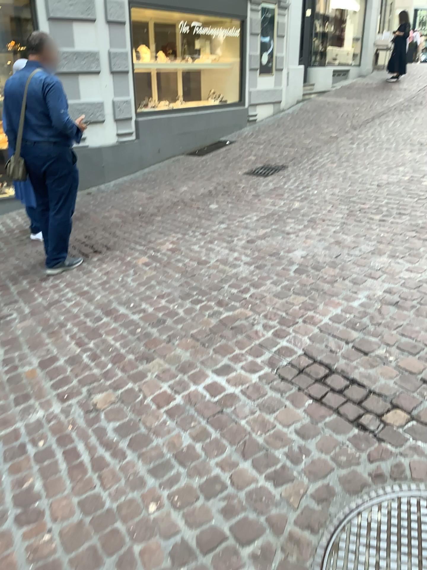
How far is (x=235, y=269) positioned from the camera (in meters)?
3.41

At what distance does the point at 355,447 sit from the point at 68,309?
2.10m

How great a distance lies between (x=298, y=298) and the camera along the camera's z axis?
2.91m

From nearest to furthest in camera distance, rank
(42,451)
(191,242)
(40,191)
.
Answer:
(42,451)
(40,191)
(191,242)

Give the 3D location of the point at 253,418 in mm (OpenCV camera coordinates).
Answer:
(173, 592, 2006)

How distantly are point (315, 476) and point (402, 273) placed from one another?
5.70 feet

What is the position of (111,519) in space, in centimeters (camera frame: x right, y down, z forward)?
(-35, 83, 163)

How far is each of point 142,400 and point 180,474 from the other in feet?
1.63

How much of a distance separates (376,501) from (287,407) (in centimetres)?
55

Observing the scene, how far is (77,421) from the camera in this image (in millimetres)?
2121

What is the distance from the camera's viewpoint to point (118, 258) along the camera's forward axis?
3965 millimetres

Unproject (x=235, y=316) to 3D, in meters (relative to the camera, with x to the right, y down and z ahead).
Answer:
(0.14, 0.22, 2.81)

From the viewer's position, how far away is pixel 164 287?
3312 millimetres

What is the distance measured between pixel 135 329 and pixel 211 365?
631 mm

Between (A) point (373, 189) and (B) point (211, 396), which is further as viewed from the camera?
(A) point (373, 189)

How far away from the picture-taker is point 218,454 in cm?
184

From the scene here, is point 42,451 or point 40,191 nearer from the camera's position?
point 42,451

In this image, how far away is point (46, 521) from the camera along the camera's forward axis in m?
1.65

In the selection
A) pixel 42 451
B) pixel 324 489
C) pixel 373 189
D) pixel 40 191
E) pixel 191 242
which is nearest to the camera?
pixel 324 489

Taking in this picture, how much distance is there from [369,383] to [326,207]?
2.67 metres

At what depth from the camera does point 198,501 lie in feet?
5.43

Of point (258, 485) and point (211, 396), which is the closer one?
point (258, 485)

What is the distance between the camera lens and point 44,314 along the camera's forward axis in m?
3.19
